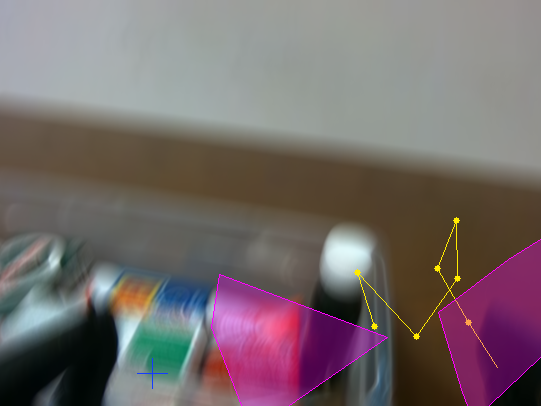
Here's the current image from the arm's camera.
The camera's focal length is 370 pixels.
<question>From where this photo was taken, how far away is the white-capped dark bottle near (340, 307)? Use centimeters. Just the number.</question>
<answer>21.4</answer>
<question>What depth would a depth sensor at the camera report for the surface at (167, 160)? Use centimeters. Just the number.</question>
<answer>55.9</answer>
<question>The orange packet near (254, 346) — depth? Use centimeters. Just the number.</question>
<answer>23.7</answer>
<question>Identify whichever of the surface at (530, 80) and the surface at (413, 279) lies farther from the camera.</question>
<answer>surface at (530, 80)</answer>
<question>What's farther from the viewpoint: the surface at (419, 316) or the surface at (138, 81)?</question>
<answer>surface at (138, 81)</answer>
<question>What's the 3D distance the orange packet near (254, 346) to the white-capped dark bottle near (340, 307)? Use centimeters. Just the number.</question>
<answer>6.5</answer>
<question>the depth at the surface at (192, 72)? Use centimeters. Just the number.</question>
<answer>61.0</answer>
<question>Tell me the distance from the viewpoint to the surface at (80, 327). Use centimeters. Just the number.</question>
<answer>8.3</answer>
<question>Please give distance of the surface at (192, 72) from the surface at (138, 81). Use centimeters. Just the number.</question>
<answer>10.6</answer>
